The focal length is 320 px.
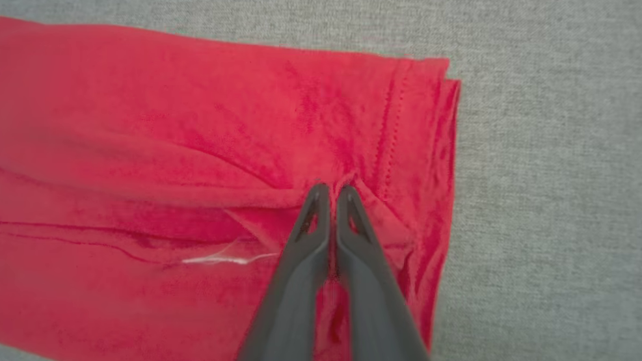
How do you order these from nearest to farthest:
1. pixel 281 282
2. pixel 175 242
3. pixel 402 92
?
pixel 281 282 → pixel 402 92 → pixel 175 242

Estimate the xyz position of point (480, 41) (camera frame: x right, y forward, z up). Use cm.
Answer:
(6.5, 12.8, 5.7)

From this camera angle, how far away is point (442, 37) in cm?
13.0

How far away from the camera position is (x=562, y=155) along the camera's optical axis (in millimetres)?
120

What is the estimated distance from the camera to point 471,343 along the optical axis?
123mm

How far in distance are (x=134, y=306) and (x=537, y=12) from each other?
0.690 ft

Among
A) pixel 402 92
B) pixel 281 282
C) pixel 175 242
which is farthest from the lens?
pixel 175 242

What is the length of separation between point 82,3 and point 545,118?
8.94 inches

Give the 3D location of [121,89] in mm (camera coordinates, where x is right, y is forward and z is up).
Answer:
(-91, 142, 42)

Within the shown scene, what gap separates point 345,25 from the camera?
137 millimetres

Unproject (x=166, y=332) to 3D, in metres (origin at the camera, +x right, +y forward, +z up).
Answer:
(-0.065, 0.137, -0.064)

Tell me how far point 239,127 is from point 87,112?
73mm

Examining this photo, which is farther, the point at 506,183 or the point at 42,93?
the point at 42,93

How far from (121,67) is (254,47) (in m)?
0.06

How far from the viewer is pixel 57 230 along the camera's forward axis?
5.82 inches

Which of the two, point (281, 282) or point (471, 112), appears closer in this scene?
point (281, 282)

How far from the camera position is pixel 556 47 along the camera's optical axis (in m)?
0.12

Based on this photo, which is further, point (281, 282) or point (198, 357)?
point (198, 357)

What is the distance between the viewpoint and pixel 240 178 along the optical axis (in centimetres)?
13.2

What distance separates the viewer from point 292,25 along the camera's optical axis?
140 mm

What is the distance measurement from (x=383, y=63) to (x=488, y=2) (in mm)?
53

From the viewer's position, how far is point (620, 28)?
0.396ft

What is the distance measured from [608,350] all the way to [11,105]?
276 mm
